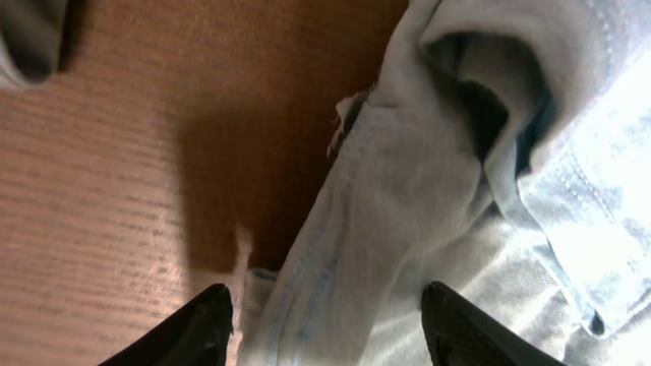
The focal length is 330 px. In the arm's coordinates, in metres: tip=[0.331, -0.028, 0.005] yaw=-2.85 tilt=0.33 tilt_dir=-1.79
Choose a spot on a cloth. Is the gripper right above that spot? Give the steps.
Cloth: pixel (482, 197)
Where the gripper would land: (324, 300)
Gap right in the image ≈ 0.046 m
Gap up in the image ≈ 0.030 m
Image right, in the arm's axes = (cos(yaw), sin(yaw)) = (cos(-2.85), sin(-2.85)) = (-0.958, -0.287)
Image up, in the arm's axes = (-sin(yaw), cos(yaw)) = (0.287, -0.958)
Move = gap right × image right + gap up × image up = 0.046 × (-0.958, -0.287) + 0.030 × (0.287, -0.958) = (-0.035, -0.042) m
Target = tip + move = (0.331, -0.028) + (-0.035, -0.042) = (0.296, -0.070) m
Distance to move = √((-0.035)² + (-0.042)²) = 0.055 m
Lined up (within 0.02 m)? 0.055 ≥ 0.02, so no
